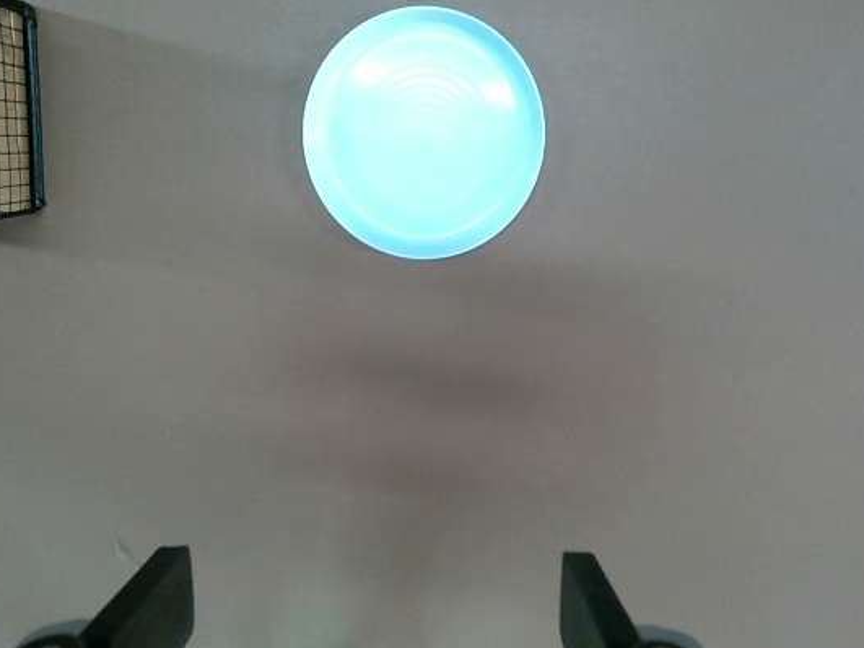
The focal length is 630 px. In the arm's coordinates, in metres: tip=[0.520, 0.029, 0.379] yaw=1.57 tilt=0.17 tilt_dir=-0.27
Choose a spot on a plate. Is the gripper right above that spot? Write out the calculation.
Plate: pixel (425, 124)
Going straight down, the gripper lands at: (426, 282)
Offset right in the picture ≈ 0.000 m
Offset up in the picture ≈ 0.126 m
Picture right, in the arm's axes = (cos(yaw), sin(yaw)) = (cos(1.57), sin(1.57)) = (0.001, 1.000)
Picture up, in the arm's axes = (-sin(yaw), cos(yaw)) = (-1.000, 0.001)
Move = offset right * picture right + offset up * picture up = 0.000 * (0.001, 1.000) + 0.126 * (-1.000, 0.001) = (-0.126, 0.000) m
Goal = tip + move = (0.520, 0.029) + (-0.126, 0.000) = (0.394, 0.029) m
Length of the move = sqrt((-0.126)^2 + 0.000^2) = 0.126 m
Lined up (within 0.02 m)? 0.126 >= 0.02, so no
